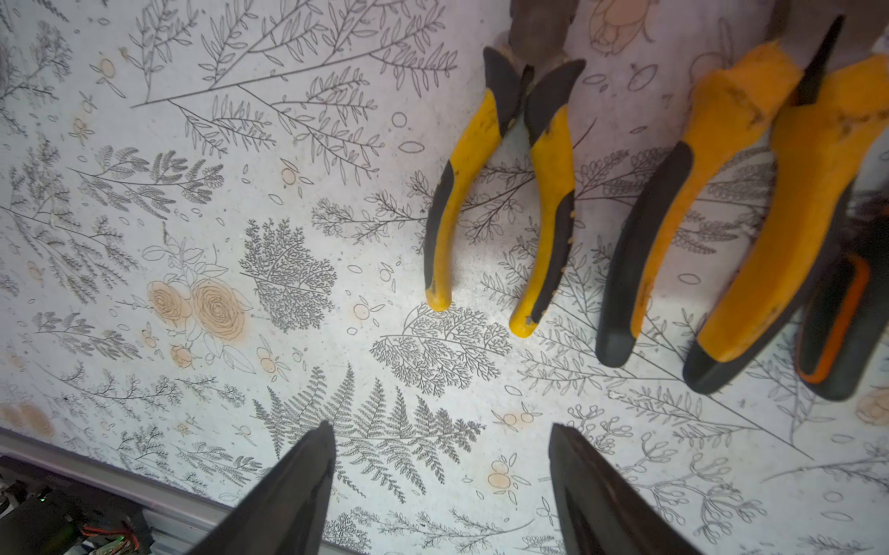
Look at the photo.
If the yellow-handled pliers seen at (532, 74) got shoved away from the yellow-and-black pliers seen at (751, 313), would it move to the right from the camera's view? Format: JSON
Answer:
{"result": "no"}
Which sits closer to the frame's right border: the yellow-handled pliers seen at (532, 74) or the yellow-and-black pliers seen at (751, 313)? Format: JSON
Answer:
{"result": "the yellow-and-black pliers"}
